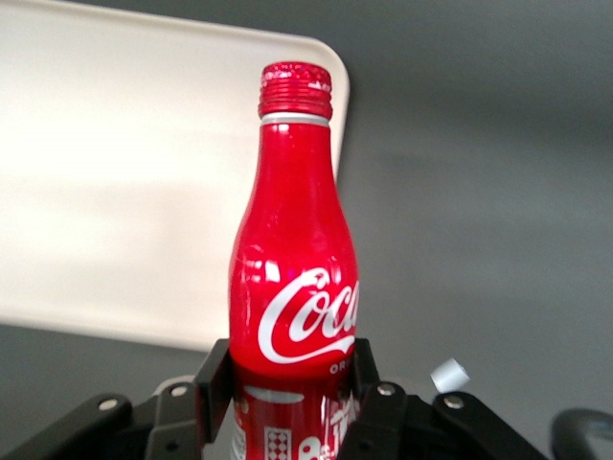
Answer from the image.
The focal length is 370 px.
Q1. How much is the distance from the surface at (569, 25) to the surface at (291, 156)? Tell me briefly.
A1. Close to 285 mm.

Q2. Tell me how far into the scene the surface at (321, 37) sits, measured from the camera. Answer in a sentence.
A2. I'd estimate 284 mm.

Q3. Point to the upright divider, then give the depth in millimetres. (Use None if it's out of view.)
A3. None

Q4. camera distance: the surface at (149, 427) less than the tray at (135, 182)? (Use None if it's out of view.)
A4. Yes

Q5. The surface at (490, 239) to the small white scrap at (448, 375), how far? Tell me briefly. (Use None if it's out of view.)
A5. About 127 mm apart.

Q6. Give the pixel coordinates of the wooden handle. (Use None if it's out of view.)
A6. None

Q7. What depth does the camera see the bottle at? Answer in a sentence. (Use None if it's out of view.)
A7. The camera is 122 mm from the bottle.

